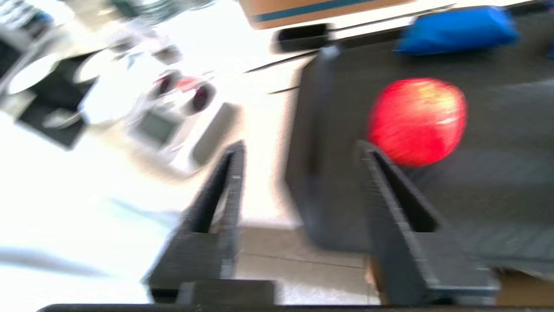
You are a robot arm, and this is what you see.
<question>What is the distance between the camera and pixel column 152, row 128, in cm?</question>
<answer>It's about 42.8 cm away.</answer>
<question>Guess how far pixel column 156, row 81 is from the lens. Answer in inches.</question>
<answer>18.9 in, roughly.</answer>
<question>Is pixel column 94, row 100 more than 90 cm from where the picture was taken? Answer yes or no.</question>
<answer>No.</answer>
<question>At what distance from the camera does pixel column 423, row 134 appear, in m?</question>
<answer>That's 0.240 m.</answer>
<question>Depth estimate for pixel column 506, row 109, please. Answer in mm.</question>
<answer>Maybe 289 mm.</answer>
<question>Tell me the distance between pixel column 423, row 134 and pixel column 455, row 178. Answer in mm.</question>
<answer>roughly 70 mm</answer>
